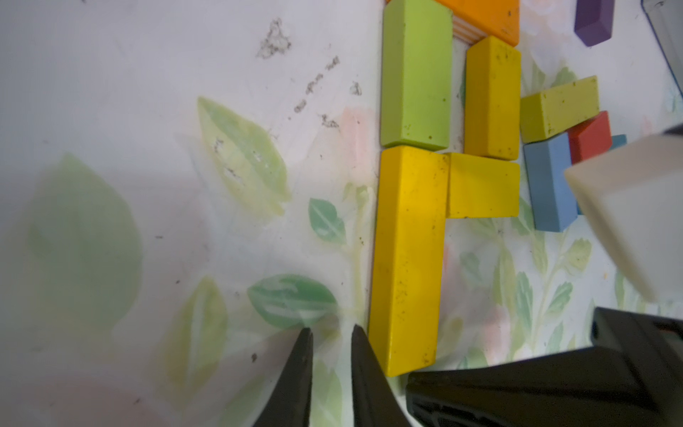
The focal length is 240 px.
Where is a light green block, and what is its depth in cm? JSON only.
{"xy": [418, 21], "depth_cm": 10.3}
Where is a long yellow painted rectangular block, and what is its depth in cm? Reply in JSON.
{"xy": [413, 169], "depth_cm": 10.2}
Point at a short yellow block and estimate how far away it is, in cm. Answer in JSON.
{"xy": [482, 180], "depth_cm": 12.4}
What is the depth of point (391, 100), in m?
0.105
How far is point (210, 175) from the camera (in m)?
0.080
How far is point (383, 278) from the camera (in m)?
0.103
